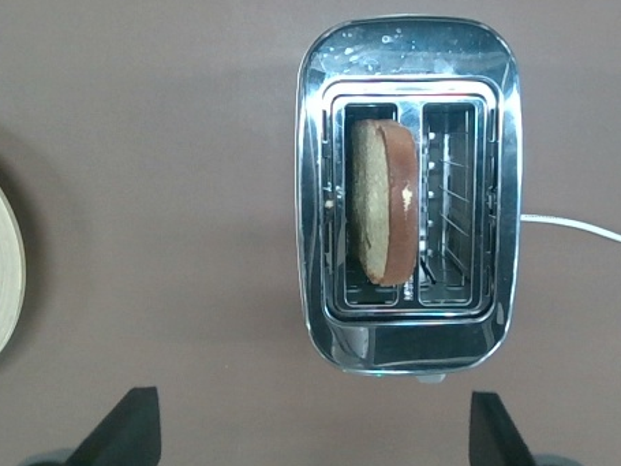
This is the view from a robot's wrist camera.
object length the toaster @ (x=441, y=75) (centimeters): 24.5
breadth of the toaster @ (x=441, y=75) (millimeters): 154
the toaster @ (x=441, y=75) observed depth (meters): 0.348
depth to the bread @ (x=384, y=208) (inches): 12.5
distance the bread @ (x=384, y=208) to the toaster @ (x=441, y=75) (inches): 4.0
